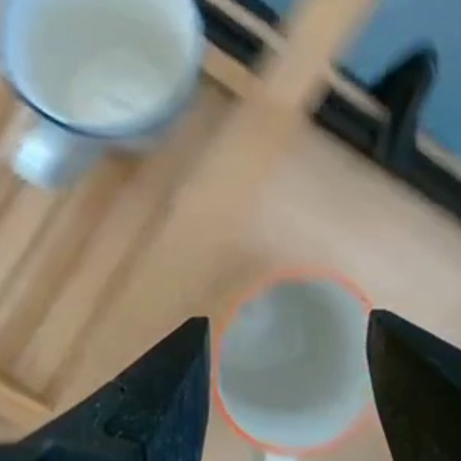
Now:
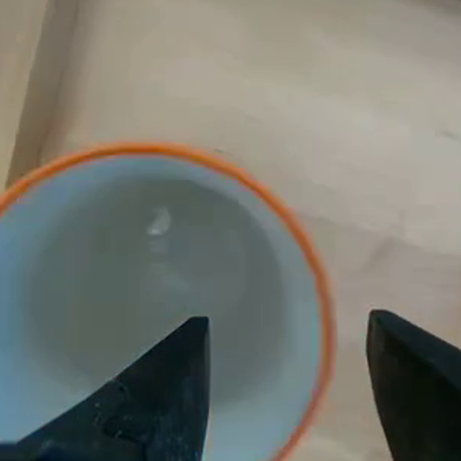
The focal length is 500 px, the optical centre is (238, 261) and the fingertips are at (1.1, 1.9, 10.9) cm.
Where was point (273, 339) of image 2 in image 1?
[321, 387]
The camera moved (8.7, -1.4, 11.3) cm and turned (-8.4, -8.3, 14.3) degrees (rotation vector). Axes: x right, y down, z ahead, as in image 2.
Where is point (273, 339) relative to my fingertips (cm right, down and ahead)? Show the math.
Same point in image 1: (321, 387)
Lens distortion: small
With the camera's turn undone = (321, 387) rotated by (8.4, 8.3, -14.3) degrees = (415, 282)
Disparity in x = 415 - 273 = 142 px
Pixels from centre = 415 - 238 = 177 px
Depth = (focal length × move right - pixels from centre × move ahead) / disparity = (500 × 8.7 - 177 × 11.3) / 142 = (4350 - 2000.1) / 142 = 2349.9 / 142 = 16.5 cm
Right of the camera = (x - centre x) × depth / focal length = (273 - 238) × 16.5 / 500 = 1.2 cm
Down from the camera = (y - centre y) × depth / focal length = (339 - 261) × 16.5 / 500 = 2.6 cm
From the fingertips = (right, down, depth) - fingertips = (1.2, 2.6, 16.5) - (1.1, 1.9, 10.9) = (0.1, 0.7, 5.6) cm
Between the fingers? no
